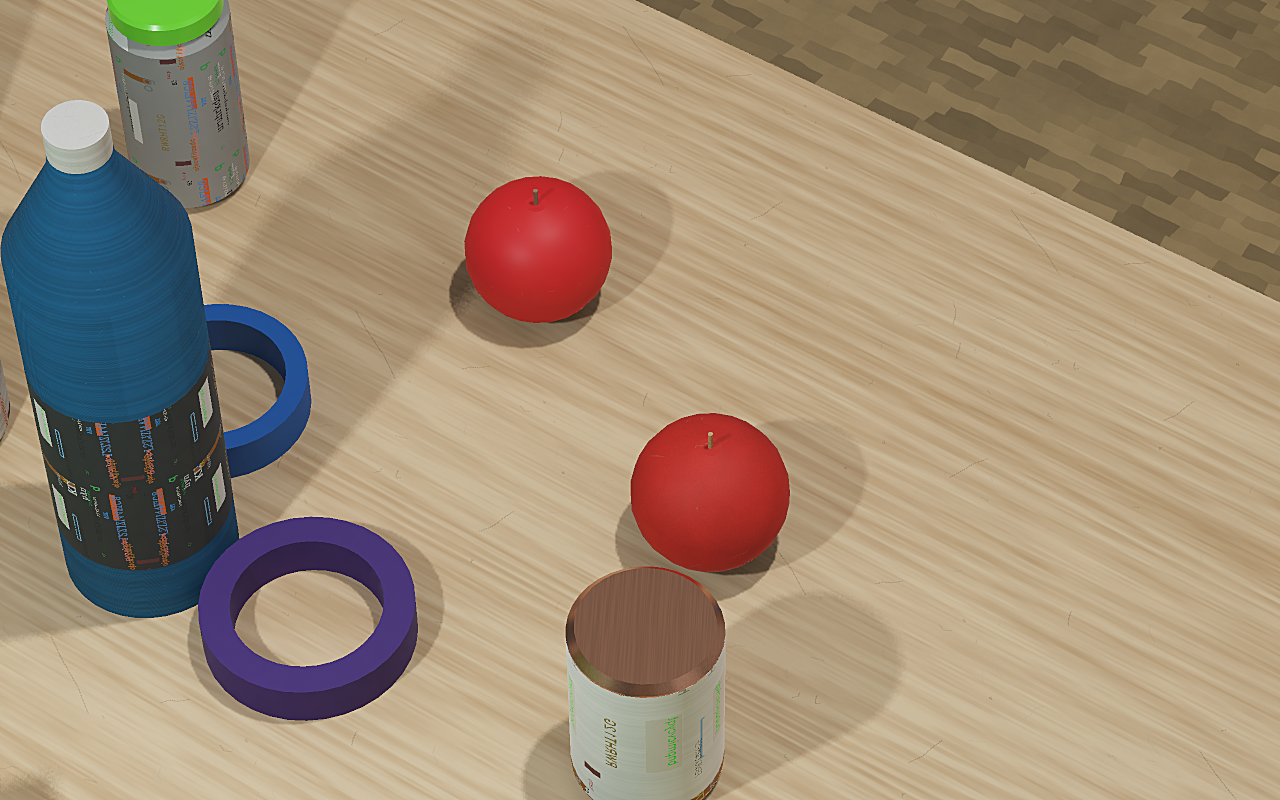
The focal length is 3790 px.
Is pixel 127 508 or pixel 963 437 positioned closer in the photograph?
pixel 127 508

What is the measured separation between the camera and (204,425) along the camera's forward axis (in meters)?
1.81

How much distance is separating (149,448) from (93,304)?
106mm

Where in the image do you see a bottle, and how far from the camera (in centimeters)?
(119, 371), 173.8 centimeters

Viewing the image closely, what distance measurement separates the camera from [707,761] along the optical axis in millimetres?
1790

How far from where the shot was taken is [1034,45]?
3246 millimetres

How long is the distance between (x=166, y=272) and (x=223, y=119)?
0.31 metres

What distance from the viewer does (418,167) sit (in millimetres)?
2077

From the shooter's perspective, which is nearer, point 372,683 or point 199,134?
point 372,683

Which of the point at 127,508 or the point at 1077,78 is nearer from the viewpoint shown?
the point at 127,508

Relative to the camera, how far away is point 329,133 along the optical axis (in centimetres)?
209.4

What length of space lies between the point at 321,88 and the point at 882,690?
506mm

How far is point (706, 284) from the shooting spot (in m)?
2.02

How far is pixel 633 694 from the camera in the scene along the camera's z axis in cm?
172.5

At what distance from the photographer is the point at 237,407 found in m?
1.97

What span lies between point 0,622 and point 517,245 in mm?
326

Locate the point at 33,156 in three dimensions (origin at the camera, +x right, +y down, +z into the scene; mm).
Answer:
(-334, -134, 2085)

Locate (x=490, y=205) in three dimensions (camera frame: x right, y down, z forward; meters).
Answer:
(-0.078, -0.101, 1.971)
